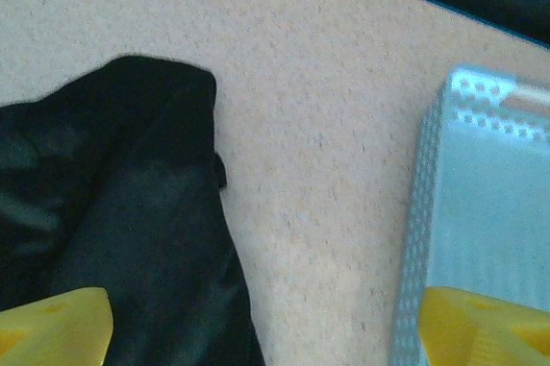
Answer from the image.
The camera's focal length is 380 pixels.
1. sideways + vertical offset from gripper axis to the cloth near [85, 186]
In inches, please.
5.6 left; 3.0 down
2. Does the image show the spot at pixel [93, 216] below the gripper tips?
no
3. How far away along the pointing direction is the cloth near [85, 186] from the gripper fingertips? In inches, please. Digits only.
7.8
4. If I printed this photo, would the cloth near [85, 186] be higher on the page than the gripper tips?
yes
